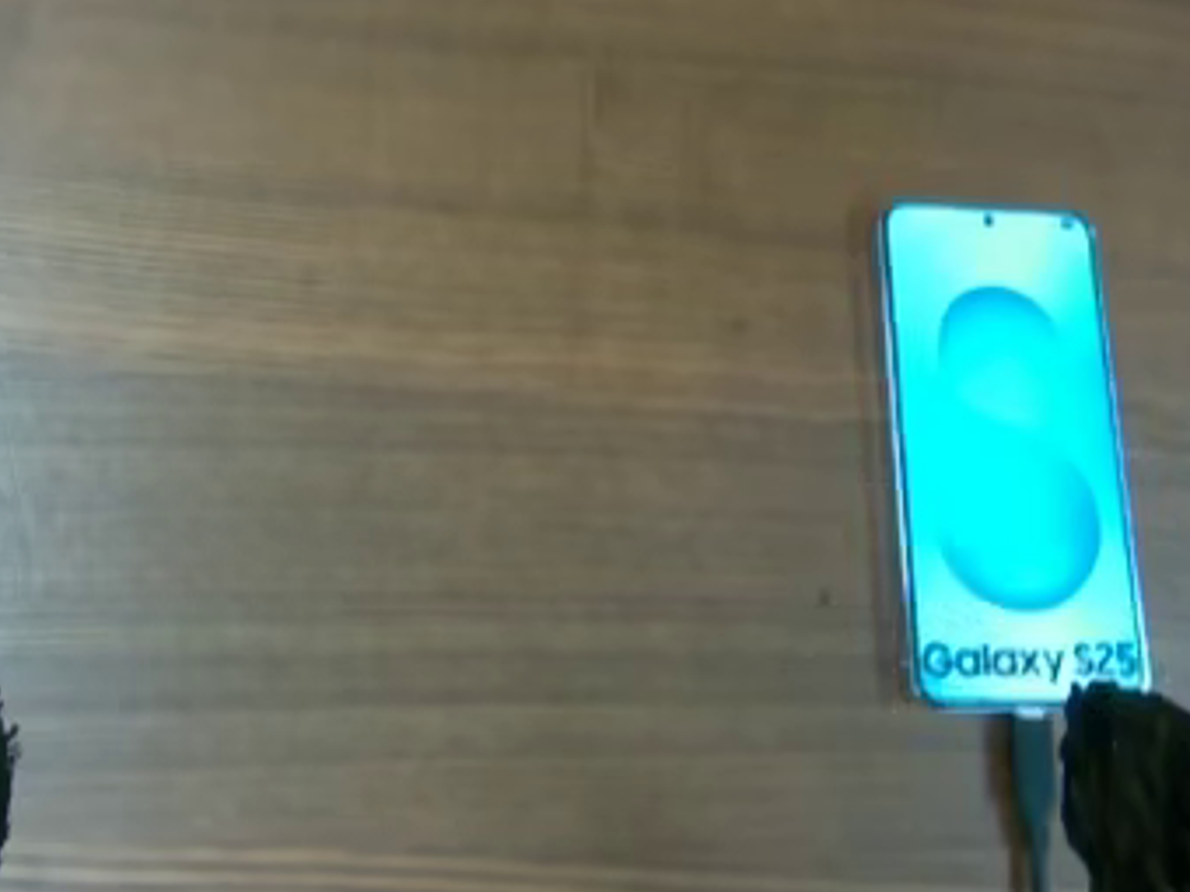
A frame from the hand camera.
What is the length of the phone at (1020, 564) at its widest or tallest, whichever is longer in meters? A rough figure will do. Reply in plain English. It's 0.15 m long.
